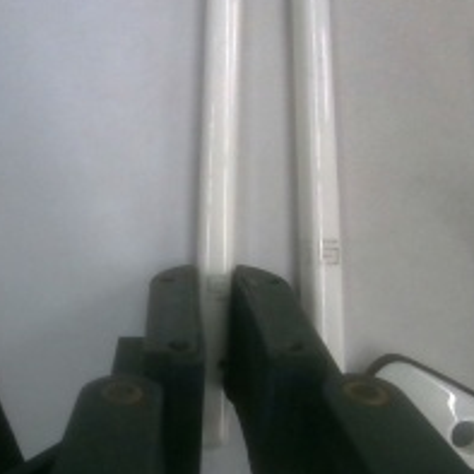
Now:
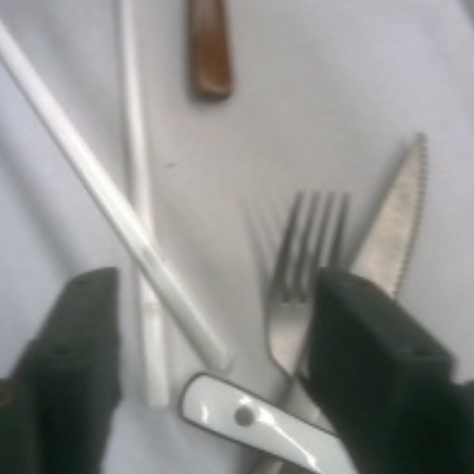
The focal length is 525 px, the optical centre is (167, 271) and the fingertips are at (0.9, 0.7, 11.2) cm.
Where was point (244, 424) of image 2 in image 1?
[466, 449]
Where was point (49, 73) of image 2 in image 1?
out of view
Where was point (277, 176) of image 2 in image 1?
out of view
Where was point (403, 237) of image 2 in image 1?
out of view
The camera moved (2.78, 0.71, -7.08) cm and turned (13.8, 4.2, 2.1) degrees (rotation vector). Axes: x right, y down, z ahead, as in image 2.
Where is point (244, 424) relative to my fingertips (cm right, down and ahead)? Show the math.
Same point in image 1: (466, 449)
Lens distortion: small
Without the rotation = (466, 449) rotated by (-13.8, -4.2, -2.1) degrees = (457, 583)
Shift in x = 457 − 244 = 213 px
Pixels from centre = 457 − 167 = 290 px
Depth = (focal length × move right − pixels from centre × move ahead) ÷ shift = (525 × 2.78 − 290 × (-7.08)) ÷ 213 = (1459.5 − (-2053.2)) ÷ 213 = 3512.7 ÷ 213 = 16.5 cm
Right of the camera = (x − centre x) × depth ÷ focal length = (244 − 167) × 16.5 ÷ 525 = 2.4 cm
Down from the camera = (y − centre y) × depth ÷ focal length = (424 − 271) × 16.5 ÷ 525 = 4.8 cm
From the fingertips = (right, down, depth) − fingertips = (2.4, 4.8, 16.5) − (0.9, 0.7, 11.2) = (1.5, 4.1, 5.3) cm
Between the fingers? no
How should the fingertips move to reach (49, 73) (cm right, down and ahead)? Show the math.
Same point in image 1: out of view, so can't triangulate
Depth ≈ 19.0 cm
Right of the camera = (x − centre x) × depth ÷ focal length = (49 − 167) × 19.0 ÷ 525 = -4.3 cm
Down from the camera = (y − centre y) × depth ÷ focal length = (73 − 271) × 19.0 ÷ 525 = -7.2 cm
From the fingertips = (right, down, depth) − fingertips = (-4.3, -7.2, 19.0) − (0.9, 0.7, 11.2) = (-5.2, -7.9, 7.8) cm
Between the fingers? no
